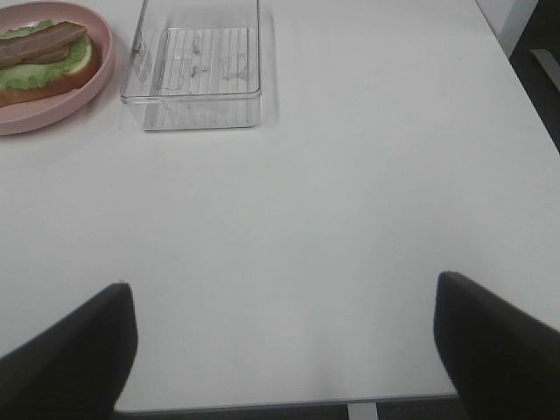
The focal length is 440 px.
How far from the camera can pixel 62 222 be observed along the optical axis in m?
0.386

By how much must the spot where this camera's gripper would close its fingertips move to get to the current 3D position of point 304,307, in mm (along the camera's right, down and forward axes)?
(18, 56, 216)

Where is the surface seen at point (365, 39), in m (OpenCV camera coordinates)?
(0.101, -0.182, 0.520)

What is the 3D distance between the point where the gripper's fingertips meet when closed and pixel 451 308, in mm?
44

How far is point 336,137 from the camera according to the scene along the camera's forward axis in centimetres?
43.4

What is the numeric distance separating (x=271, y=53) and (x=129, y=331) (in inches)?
17.51

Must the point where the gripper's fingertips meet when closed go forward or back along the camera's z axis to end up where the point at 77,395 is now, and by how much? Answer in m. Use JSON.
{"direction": "back", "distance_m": 0.032}

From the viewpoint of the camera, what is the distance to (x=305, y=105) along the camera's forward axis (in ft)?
1.514

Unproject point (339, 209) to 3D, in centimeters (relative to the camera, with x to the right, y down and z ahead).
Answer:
(5.2, 1.4, 38.6)

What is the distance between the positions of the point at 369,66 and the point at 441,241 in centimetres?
22.4

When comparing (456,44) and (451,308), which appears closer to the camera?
(451,308)

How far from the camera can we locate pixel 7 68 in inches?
18.11

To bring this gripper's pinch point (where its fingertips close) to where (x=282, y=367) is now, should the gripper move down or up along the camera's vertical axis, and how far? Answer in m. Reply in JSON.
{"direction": "down", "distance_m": 0.093}

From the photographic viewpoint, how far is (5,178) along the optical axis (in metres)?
0.415

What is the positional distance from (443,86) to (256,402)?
36.4 centimetres

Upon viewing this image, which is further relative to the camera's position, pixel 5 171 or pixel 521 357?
pixel 5 171

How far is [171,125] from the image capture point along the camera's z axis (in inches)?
17.24

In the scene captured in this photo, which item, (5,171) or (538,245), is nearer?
(538,245)

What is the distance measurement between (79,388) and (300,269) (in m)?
0.273

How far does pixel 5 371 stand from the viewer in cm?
7.6

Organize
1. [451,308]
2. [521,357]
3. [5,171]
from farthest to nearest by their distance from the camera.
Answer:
1. [5,171]
2. [451,308]
3. [521,357]

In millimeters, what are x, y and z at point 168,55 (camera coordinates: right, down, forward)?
(-131, -162, 516)

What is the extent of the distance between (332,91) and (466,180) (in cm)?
16.6

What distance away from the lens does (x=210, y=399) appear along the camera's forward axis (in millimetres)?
303

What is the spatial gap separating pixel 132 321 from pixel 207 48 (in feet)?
1.497

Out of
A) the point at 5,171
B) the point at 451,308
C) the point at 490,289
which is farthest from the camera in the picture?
the point at 5,171

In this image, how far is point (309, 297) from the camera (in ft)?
1.120
